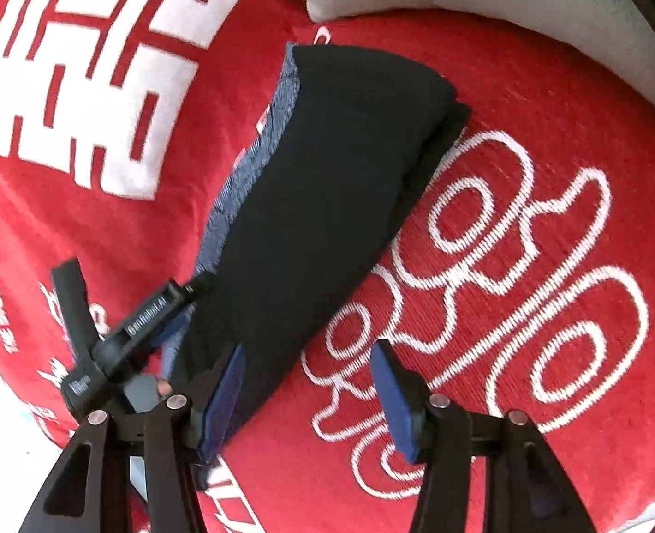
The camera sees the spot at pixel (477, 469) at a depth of 10.6 cm.
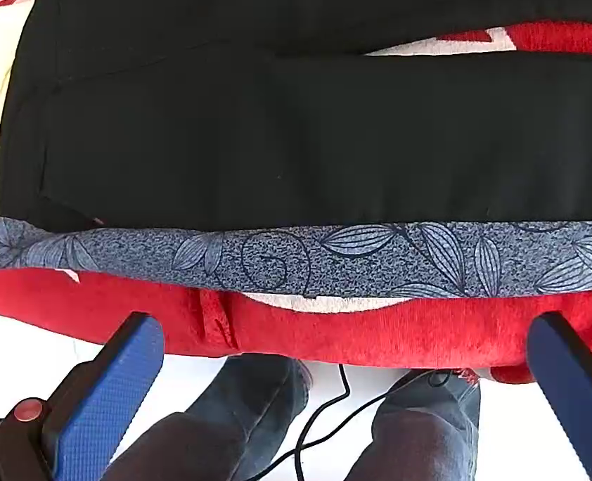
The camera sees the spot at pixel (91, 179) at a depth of 32.6 cm.
